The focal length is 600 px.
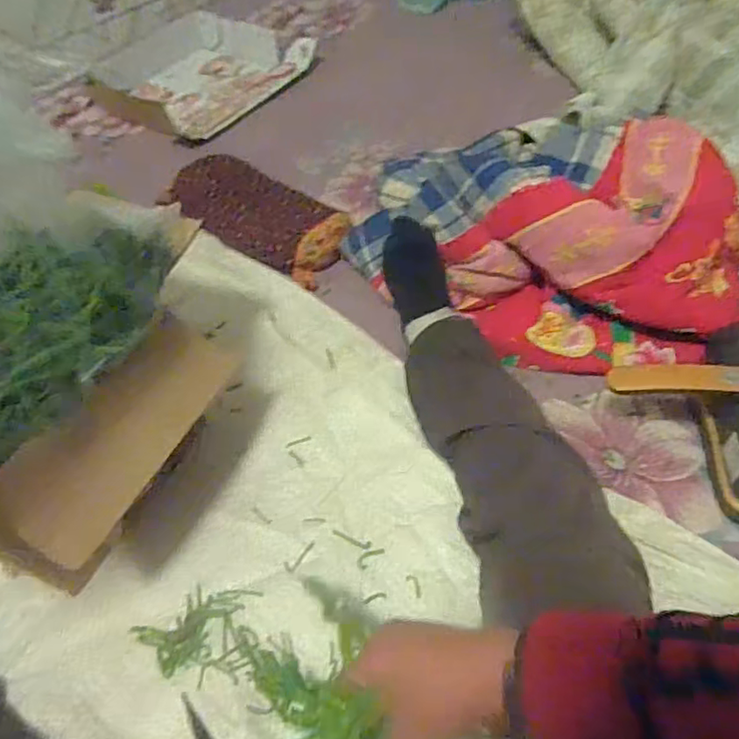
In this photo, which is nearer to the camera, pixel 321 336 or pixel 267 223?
pixel 321 336

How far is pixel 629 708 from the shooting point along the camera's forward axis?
28.9 cm

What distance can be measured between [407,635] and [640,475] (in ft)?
1.139

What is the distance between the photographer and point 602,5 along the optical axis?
112.0 cm

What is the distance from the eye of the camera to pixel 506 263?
0.716 meters

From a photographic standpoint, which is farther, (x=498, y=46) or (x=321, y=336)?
(x=498, y=46)

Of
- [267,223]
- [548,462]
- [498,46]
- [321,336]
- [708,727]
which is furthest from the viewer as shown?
[498,46]

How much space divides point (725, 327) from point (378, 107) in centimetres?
79.8

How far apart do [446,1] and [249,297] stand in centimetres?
104.5

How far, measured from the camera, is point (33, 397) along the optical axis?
477 mm

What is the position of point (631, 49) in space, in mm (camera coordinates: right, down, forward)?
(399, -487, 919)

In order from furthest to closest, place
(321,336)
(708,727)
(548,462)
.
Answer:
(321,336) → (548,462) → (708,727)

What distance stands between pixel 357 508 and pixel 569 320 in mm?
328

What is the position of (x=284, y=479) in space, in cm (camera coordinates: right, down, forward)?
(-9.1, 11.7, 63.9)

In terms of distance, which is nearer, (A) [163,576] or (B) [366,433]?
(A) [163,576]

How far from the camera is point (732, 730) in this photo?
0.252 meters

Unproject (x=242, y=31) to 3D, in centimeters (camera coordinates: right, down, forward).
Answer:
(-27.9, -73.9, 132.9)

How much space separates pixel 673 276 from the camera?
2.063 ft

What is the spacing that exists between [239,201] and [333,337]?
293 mm

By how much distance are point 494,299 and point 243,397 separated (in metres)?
0.325

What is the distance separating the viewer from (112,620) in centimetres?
55.6

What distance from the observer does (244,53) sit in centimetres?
133.9

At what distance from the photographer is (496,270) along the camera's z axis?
0.721m
